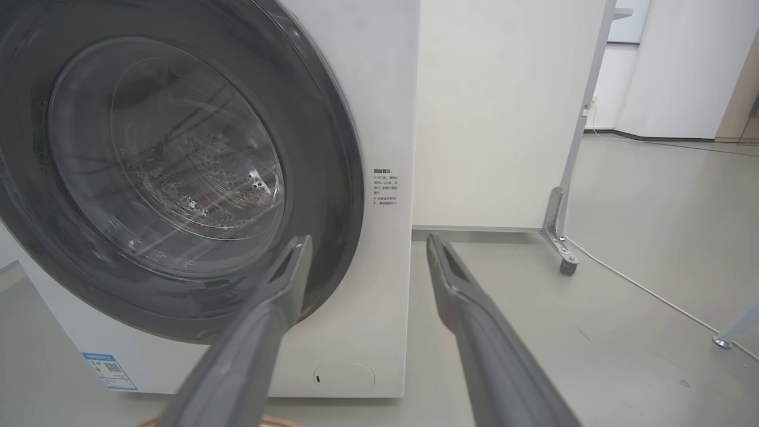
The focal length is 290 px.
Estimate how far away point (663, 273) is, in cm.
91.0
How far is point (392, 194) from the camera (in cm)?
36.9
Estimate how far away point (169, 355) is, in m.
0.50
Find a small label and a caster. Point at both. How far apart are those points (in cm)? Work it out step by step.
Small label: at (386, 178), depth ~ 35.9 cm
Caster: at (567, 267), depth ~ 92.4 cm
Difference in the image plane ~ 62.0 cm
Depth difference = 92.4 - 35.9 = 56.5 cm
Total distance = sqrt(difference in the image plane**2 + depth difference**2) = sqrt(62.0**2 + 56.5**2) = 83.9 cm
